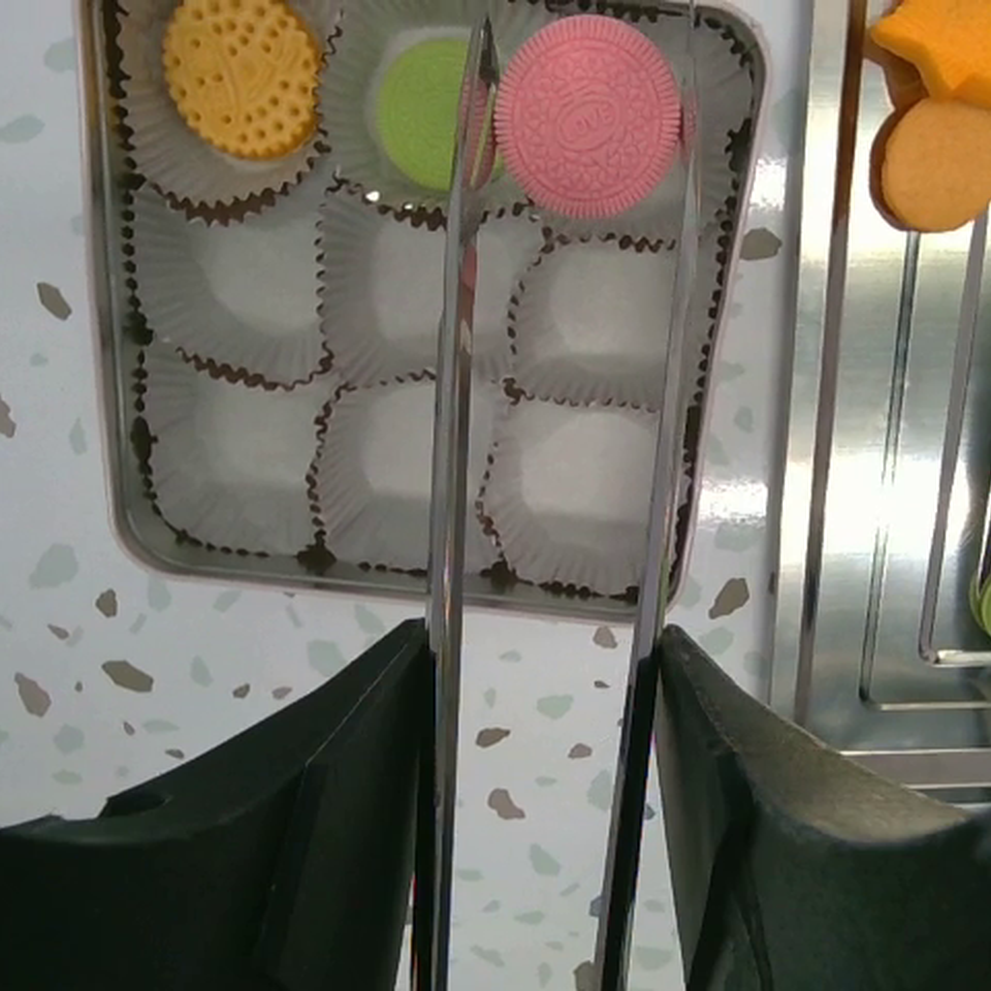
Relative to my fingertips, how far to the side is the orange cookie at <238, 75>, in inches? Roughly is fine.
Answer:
That's 4 in to the left.
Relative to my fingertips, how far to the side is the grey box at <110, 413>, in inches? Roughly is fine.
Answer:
That's 5 in to the left.
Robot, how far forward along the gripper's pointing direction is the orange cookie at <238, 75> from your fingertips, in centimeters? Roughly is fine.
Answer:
Roughly 18 cm.
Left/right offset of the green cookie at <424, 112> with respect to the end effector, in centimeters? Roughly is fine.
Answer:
Just about 4 cm to the left.
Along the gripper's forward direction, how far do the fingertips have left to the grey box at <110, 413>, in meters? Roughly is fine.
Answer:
0.10 m ahead.
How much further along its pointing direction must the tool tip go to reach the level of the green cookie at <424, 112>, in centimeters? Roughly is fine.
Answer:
The green cookie at <424, 112>: 18 cm.
